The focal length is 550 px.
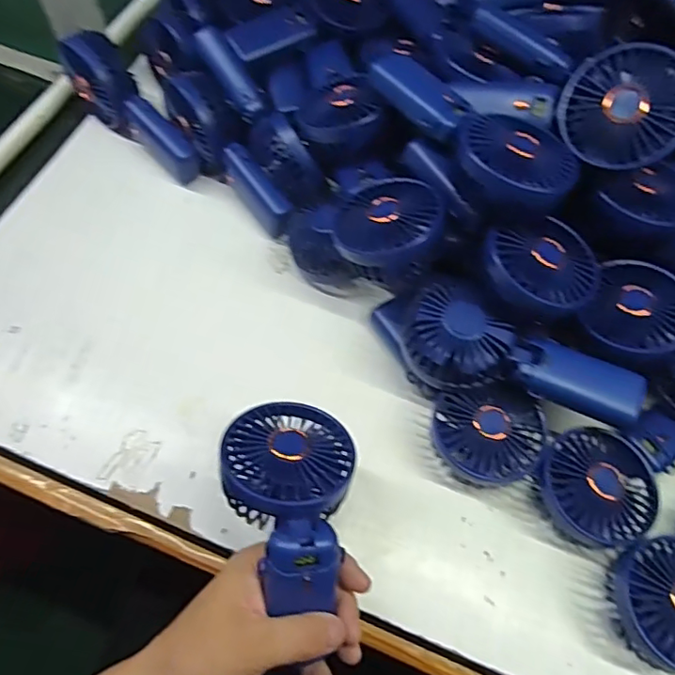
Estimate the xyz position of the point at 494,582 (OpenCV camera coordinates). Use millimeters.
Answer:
(118, 183, 413)

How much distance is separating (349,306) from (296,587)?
0.877 feet

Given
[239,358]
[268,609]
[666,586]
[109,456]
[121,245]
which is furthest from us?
[121,245]

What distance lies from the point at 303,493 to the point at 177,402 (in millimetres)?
179

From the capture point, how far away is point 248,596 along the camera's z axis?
0.321m

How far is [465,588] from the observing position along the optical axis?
0.409 m

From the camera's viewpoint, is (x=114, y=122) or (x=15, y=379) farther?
(x=114, y=122)

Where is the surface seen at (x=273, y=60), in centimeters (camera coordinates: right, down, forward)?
(-6.8, -29.3, 58.4)

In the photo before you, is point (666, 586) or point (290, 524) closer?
point (290, 524)

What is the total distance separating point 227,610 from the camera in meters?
0.314

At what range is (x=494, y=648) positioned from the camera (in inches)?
15.52

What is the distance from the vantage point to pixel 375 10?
0.569m

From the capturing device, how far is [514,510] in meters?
0.439

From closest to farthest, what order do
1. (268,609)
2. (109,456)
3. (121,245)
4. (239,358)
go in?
(268,609) → (109,456) → (239,358) → (121,245)

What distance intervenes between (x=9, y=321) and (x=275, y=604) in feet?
1.152

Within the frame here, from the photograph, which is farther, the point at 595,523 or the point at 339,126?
the point at 339,126

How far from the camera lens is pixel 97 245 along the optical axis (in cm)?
54.7

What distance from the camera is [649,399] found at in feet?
1.540

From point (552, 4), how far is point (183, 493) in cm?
55.4

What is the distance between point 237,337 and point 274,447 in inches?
6.78

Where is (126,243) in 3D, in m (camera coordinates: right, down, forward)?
(-0.212, -0.095, 0.555)

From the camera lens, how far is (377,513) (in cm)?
43.3

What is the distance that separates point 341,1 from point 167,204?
0.917 ft
